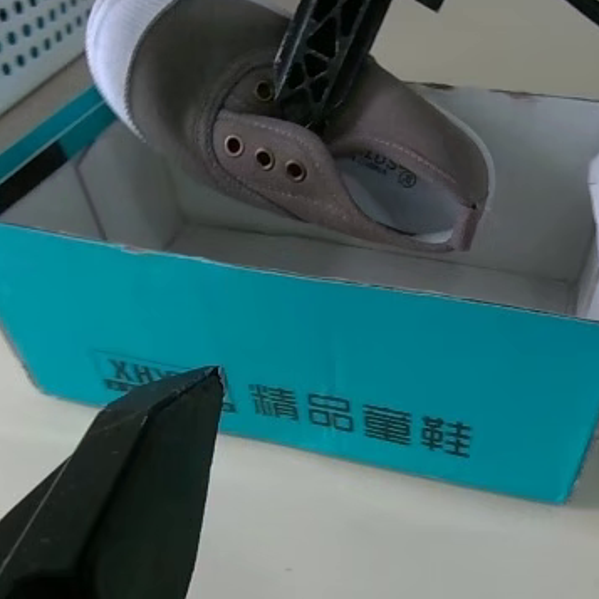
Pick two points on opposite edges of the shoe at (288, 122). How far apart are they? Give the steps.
Physical size ~ 12.9 cm
Opposite edges: (91, 12), (475, 226)
Apparent size = sqrt((475 - 91)**2 + (226 - 12)**2) = 440 px
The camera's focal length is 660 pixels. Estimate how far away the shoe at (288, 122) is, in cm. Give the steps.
Distance = focal length * physical size / apparent size = 660 * 12.9 / 440 = 19.4 cm
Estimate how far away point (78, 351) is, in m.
0.213
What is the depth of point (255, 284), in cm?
17.1
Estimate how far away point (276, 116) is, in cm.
19.1
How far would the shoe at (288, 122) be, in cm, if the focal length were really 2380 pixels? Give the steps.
Distance = focal length * physical size / apparent size = 2380 * 12.9 / 440 = 69.8 cm
